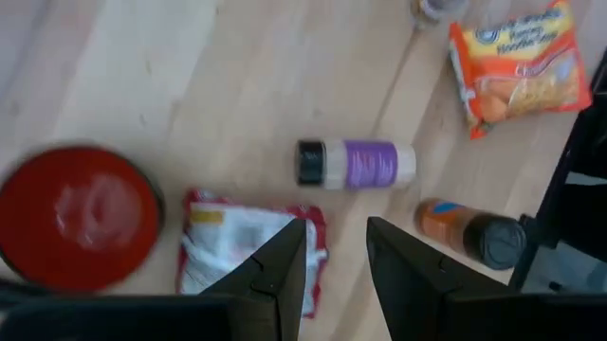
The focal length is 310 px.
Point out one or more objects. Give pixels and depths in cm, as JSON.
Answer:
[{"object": "red bowl", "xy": [82, 213], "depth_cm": 25.0}, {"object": "bag", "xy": [241, 236], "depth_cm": 26.3}]

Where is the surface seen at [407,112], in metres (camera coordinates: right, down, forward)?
(0.108, -0.066, 0.327)

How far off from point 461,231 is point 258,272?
245 mm

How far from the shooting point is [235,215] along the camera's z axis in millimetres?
266

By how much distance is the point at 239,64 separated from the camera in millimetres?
295

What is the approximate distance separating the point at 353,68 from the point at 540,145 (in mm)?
243

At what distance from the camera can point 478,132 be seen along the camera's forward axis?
309 millimetres

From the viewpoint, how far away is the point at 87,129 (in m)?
0.28

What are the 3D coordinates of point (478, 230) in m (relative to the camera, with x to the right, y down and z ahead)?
(0.139, 0.046, 0.247)

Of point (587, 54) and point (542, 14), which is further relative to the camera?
point (587, 54)

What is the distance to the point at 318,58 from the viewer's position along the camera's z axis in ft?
1.01

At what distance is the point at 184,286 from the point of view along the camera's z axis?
275 millimetres

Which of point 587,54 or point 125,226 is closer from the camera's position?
point 125,226

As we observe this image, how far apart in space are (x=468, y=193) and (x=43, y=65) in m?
0.44

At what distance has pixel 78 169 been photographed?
0.23 m

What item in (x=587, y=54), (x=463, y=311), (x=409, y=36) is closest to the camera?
(x=463, y=311)

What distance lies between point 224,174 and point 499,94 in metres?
0.27

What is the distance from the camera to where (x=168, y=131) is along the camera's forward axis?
288mm
